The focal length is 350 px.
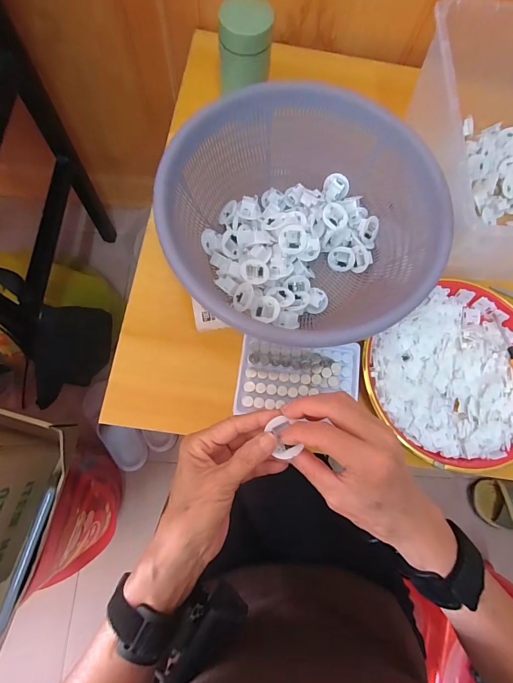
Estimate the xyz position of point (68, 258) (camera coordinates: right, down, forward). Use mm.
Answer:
(-511, -225, 955)

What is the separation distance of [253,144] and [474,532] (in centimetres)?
96.0

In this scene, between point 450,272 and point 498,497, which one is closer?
point 450,272

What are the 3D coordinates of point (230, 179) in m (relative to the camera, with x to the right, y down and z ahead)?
(-0.032, -0.199, 0.433)

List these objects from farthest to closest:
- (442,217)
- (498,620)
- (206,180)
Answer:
(206,180), (442,217), (498,620)

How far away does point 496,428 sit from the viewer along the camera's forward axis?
0.391 meters

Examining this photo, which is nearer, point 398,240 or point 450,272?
point 398,240

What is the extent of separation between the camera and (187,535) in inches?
9.59

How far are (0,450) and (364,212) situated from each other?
0.496 meters

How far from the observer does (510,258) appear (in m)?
0.465

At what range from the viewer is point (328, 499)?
0.260 metres

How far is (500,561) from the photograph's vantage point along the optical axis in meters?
0.820

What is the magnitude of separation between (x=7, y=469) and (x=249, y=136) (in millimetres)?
467

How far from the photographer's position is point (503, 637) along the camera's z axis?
24.4 centimetres

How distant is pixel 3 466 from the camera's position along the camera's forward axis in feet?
1.264

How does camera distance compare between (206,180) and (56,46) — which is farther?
(56,46)

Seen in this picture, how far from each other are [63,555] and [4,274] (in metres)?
0.440

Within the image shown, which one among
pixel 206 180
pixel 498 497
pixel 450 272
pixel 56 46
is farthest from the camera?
pixel 498 497

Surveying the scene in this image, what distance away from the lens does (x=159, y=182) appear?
336 millimetres

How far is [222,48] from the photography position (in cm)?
42.4

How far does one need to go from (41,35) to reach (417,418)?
81.2cm

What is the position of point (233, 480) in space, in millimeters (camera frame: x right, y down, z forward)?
(-17, 102, 258)

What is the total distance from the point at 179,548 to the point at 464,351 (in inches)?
14.34
